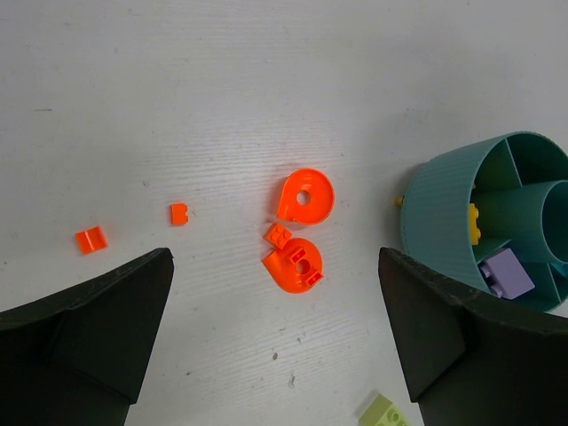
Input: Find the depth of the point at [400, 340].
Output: approx. 4.8 inches
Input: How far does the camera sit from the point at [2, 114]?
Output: approx. 9.0 inches
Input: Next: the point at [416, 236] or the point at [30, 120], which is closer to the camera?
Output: the point at [30, 120]
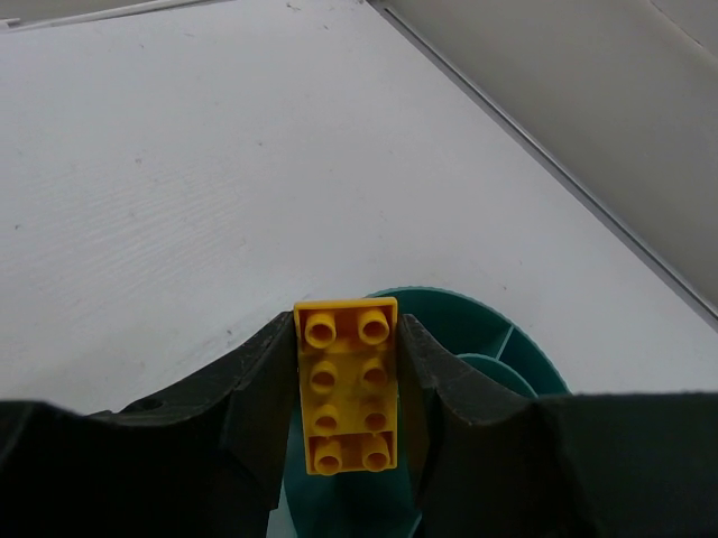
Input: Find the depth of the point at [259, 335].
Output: approx. 4.7 inches
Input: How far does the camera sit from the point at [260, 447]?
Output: approx. 3.7 inches
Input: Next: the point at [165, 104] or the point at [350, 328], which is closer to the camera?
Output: the point at [350, 328]
